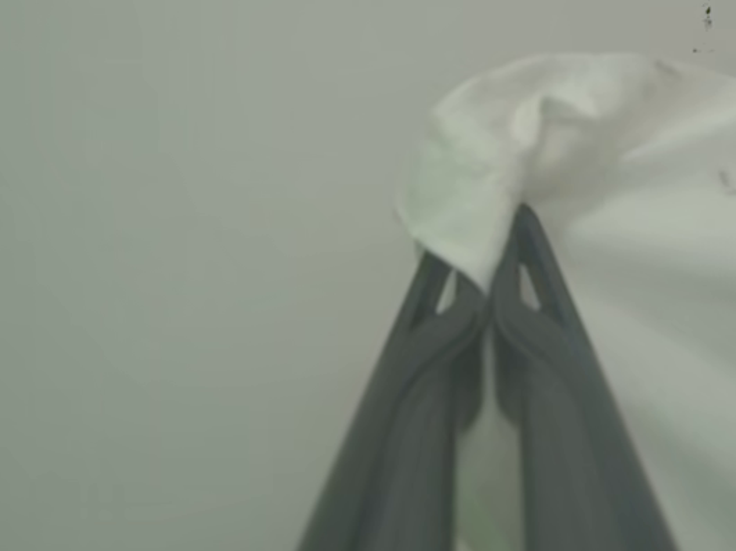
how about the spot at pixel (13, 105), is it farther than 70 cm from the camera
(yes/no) No.
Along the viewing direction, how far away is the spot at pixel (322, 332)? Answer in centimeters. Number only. 36.2
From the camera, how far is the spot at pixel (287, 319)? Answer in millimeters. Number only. 363
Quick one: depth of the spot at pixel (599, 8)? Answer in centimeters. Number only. 30.3
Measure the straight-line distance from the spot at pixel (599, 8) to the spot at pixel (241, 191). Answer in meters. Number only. 0.198
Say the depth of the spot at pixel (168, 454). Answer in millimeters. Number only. 390
